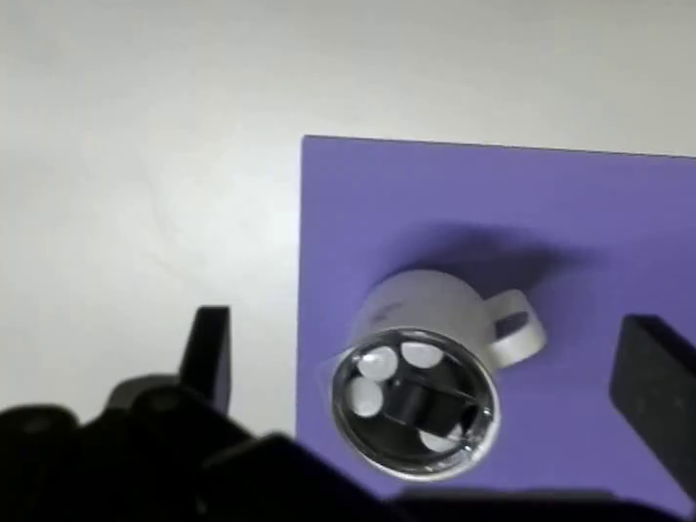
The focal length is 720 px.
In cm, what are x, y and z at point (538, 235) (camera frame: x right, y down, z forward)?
(11.1, -1.5, 43.3)

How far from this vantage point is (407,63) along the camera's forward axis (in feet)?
1.366

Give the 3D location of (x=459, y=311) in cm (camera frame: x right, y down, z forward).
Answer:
(5.9, 2.7, 38.9)

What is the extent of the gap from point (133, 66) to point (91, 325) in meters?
0.188

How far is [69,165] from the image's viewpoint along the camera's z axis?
0.472 m

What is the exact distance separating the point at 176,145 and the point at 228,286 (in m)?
0.100

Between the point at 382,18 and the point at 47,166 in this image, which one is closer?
the point at 382,18

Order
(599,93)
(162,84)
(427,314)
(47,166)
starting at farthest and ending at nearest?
(47,166), (162,84), (599,93), (427,314)

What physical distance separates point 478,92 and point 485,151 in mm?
34

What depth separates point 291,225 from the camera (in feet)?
1.504

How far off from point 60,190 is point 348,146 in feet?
0.670

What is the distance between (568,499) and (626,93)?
1.144ft

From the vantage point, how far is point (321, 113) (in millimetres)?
433

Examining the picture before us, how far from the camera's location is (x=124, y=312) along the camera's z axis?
19.62 inches

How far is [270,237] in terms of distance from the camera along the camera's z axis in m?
0.463

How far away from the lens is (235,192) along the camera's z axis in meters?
0.458

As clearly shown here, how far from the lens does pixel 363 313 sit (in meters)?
0.418

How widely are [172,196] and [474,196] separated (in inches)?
7.64

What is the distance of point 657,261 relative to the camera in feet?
1.398

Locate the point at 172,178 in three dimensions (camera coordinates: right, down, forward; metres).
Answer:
(-0.116, -0.055, 0.462)

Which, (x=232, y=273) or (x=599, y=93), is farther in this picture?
(x=232, y=273)

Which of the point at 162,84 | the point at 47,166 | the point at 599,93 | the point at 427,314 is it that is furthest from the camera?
the point at 47,166

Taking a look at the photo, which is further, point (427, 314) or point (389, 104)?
point (389, 104)
